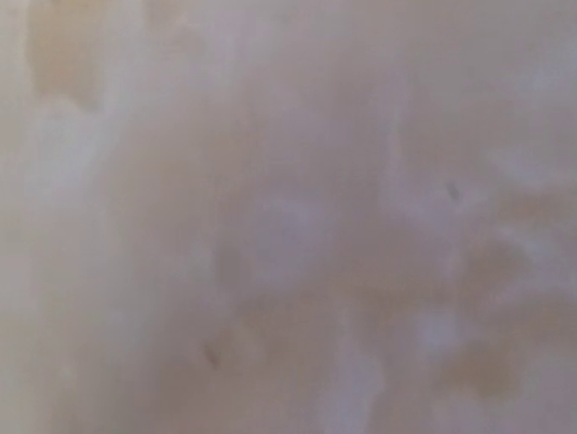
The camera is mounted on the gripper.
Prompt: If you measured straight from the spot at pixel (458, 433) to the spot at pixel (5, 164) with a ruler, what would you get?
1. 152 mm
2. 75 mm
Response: 2

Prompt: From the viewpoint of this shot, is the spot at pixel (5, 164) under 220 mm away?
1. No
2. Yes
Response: 2

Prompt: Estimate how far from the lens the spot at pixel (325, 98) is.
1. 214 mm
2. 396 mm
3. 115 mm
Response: 3

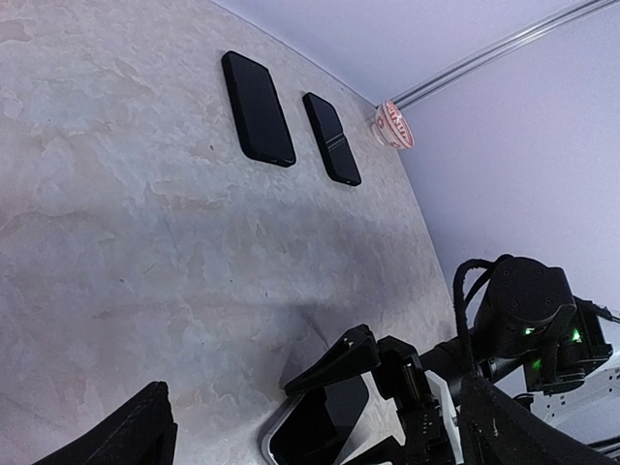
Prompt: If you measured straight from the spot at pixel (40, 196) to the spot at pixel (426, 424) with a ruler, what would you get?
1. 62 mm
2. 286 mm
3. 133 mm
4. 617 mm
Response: 2

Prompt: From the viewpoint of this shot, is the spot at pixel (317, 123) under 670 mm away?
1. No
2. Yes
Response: 2

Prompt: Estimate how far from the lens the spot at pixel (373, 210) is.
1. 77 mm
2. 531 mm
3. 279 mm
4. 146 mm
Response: 2

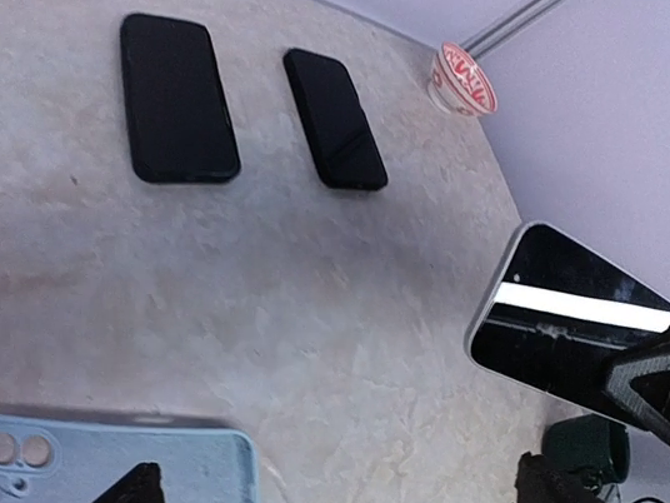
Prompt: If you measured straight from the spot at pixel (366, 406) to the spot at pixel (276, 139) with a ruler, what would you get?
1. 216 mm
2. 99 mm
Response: 1

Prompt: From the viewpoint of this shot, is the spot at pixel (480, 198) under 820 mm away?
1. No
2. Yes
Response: 2

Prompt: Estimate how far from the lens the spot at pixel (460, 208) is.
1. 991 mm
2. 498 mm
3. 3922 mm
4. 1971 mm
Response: 2

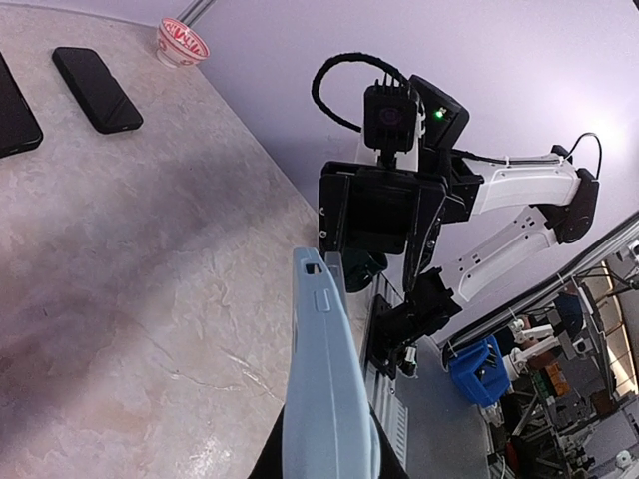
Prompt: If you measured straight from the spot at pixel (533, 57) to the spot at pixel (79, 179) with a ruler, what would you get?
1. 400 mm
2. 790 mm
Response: 2

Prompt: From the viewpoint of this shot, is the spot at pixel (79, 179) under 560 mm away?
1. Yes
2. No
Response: 1

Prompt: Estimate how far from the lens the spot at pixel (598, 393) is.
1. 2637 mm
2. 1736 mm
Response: 1

